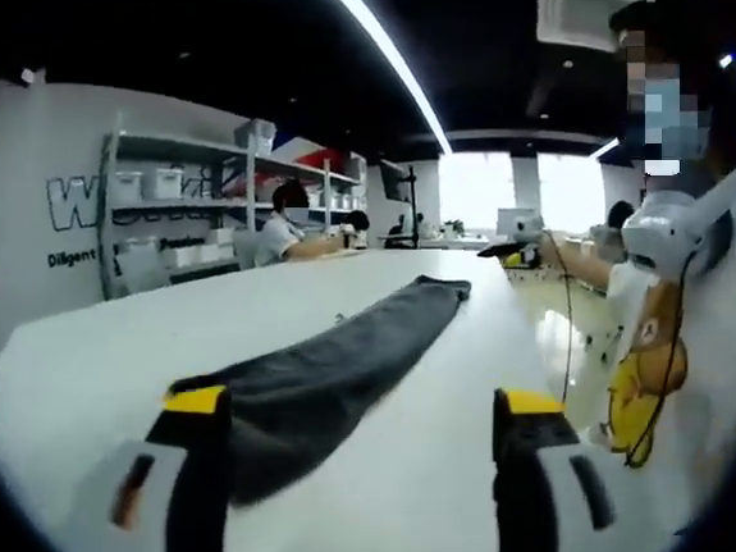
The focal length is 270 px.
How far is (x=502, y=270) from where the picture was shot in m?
0.991

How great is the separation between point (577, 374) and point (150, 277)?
9.661 ft

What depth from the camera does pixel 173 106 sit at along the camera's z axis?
1934 millimetres

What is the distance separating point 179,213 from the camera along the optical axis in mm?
2302

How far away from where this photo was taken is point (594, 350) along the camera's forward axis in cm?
170.4

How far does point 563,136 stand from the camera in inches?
153.30

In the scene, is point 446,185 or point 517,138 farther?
point 446,185

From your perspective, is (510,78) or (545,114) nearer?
(510,78)

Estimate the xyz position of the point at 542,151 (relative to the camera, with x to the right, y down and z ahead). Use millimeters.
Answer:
(4054, -2885, 4845)

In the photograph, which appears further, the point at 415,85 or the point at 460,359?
the point at 415,85

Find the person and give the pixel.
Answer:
[688, 333]

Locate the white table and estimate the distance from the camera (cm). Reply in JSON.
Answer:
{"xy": [438, 437], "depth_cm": 20.1}

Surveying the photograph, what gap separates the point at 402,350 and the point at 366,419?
128 millimetres

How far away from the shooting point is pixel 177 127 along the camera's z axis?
2.059m

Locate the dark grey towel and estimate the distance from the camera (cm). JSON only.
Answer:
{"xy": [343, 352], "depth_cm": 34.3}

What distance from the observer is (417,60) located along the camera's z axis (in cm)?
254.0

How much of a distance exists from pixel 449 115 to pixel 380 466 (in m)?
5.269

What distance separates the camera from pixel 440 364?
33.7 cm

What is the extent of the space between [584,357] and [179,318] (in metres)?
2.593

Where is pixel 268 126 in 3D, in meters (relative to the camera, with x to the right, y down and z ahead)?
(-1.195, -1.757, 2.682)
